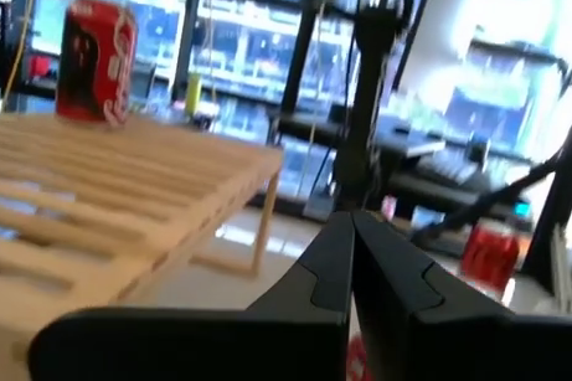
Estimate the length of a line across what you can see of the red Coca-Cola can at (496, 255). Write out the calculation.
Real size ≈ 6.7 cm
Edge pixels: (467, 244), (515, 263)
Size in pixels = √((515 - 467)² + (263 - 244)²) = 52 px
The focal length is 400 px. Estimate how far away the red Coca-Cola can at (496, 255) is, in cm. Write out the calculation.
Depth = focal length · real size / size in pixels = 400 · 6.7 / 52 = 51.5 cm
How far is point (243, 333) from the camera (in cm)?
3.4
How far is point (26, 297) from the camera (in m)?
0.134
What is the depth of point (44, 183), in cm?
23.5
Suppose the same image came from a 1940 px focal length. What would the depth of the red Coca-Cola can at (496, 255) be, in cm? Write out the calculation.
Depth = focal length · real size / size in pixels = 1940 · 6.7 / 52 = 250.0 cm
